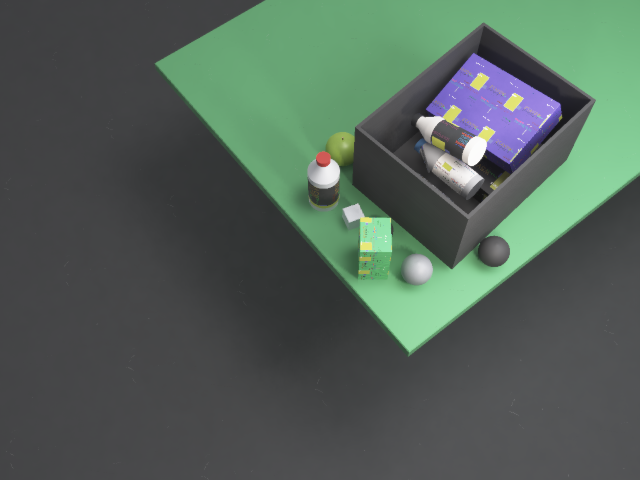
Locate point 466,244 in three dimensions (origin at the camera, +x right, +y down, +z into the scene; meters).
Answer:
(0.302, 0.009, 1.561)

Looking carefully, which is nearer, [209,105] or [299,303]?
[209,105]

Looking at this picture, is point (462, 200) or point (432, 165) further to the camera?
point (462, 200)

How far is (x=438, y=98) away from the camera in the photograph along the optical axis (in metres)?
1.66

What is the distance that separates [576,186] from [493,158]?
9.61 inches

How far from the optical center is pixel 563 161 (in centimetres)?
173.2

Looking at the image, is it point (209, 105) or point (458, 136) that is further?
point (209, 105)

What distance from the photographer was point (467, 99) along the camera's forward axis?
163.6 cm

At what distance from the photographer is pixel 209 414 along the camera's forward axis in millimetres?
2127

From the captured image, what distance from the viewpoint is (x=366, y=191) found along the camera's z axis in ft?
5.54

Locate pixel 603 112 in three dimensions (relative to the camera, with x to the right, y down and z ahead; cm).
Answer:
(67.7, -30.5, 181.0)

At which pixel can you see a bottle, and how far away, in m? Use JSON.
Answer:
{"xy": [451, 170], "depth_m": 1.552}

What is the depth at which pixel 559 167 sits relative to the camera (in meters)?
1.74

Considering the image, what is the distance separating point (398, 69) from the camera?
1879mm

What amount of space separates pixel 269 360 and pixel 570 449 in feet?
2.85

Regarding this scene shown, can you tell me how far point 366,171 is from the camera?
1.62 m

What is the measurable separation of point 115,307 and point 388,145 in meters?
1.05

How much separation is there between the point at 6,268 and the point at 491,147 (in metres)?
1.56
